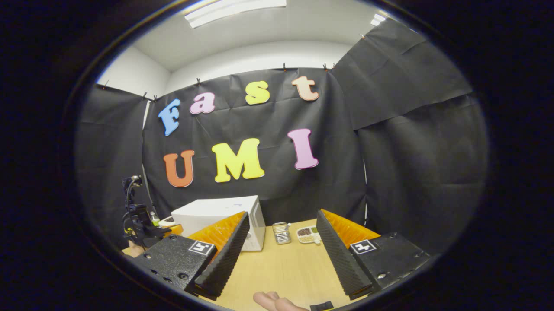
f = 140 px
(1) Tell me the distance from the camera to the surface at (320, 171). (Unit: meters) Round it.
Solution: About 0.95 meters.
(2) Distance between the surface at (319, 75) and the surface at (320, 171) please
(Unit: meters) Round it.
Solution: It's about 0.94 meters.
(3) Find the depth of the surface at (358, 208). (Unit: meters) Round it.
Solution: 0.93 meters.
